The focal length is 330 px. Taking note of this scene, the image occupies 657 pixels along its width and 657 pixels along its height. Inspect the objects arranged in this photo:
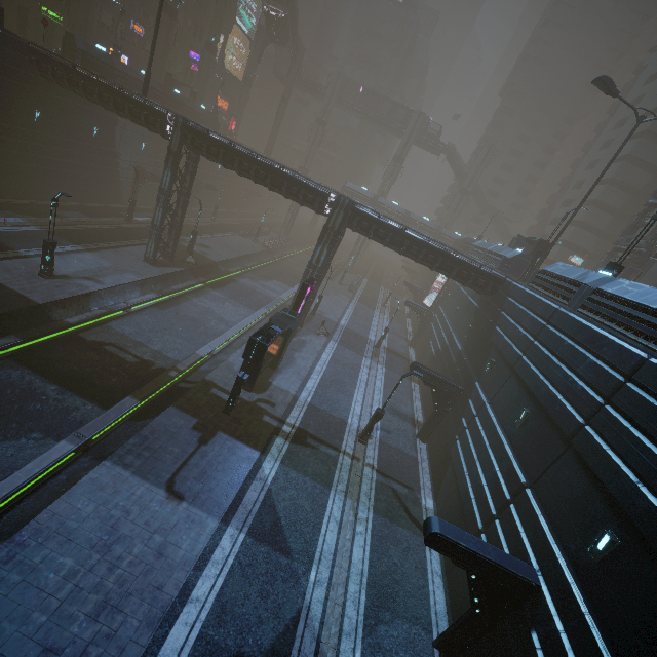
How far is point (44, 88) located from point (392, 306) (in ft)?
150

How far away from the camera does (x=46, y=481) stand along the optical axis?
12070 millimetres

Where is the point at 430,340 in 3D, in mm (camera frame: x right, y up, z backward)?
(10659, -1232, -34281)

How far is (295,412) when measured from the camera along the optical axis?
19.8m

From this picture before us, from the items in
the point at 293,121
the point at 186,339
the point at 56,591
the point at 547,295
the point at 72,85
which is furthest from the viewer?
the point at 293,121

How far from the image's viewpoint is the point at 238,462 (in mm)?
15039

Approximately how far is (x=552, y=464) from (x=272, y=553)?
1079 cm

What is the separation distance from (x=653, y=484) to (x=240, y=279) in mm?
36300

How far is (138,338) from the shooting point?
70.0 feet

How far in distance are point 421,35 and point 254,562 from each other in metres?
107

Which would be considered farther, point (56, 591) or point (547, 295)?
point (547, 295)

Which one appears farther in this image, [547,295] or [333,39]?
[333,39]

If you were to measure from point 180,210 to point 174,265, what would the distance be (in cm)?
498

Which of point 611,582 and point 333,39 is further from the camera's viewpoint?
point 333,39

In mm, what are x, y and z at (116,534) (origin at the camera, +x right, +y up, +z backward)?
(-6887, -6687, -10672)

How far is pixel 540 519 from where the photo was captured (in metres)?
11.0

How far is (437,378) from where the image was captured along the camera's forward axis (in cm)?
2111

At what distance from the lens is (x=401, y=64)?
2817 inches

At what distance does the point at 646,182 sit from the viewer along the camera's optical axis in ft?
142

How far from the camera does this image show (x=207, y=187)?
164 feet

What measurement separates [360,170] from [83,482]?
3259 inches

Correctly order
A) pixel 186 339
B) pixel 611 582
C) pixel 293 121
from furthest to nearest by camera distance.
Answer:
pixel 293 121 → pixel 186 339 → pixel 611 582

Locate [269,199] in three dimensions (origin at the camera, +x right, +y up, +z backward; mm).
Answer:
(-14117, 30811, -78562)
